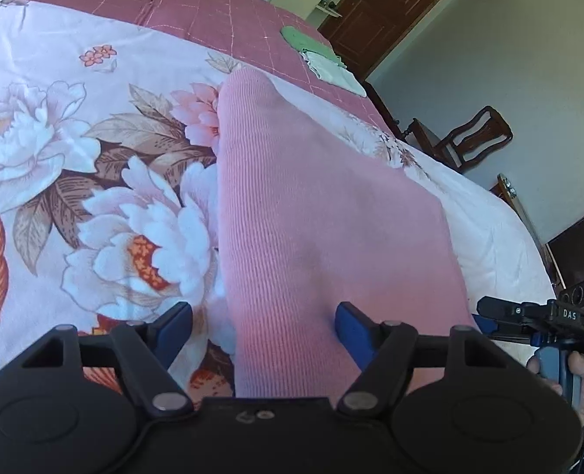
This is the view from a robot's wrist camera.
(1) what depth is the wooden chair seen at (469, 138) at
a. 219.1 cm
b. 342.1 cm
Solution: a
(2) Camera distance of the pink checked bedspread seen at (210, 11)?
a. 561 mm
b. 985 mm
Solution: b
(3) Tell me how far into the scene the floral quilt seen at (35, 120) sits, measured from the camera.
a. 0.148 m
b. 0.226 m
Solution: a
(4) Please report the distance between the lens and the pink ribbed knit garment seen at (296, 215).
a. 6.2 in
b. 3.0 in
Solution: a
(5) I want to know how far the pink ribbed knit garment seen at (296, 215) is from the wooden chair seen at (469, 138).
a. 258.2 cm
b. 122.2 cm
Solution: a
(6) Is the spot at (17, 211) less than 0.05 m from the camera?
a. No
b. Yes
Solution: a
